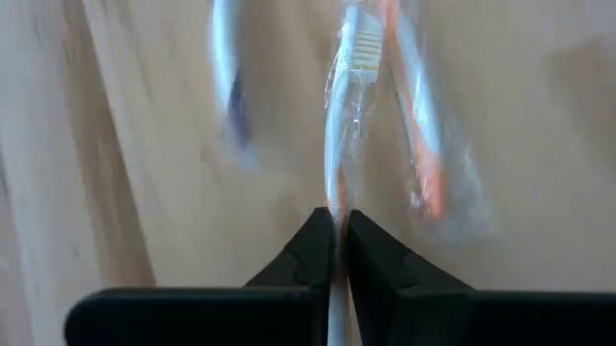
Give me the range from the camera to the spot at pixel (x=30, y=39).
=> approx. 5.3 inches
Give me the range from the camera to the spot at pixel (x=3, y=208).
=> approx. 4.5 inches
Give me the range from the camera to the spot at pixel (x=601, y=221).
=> approx. 4.6 inches
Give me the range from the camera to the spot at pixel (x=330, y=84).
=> approx. 5.2 inches
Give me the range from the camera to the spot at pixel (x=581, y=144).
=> approx. 5.0 inches
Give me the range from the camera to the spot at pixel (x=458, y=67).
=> approx. 5.4 inches
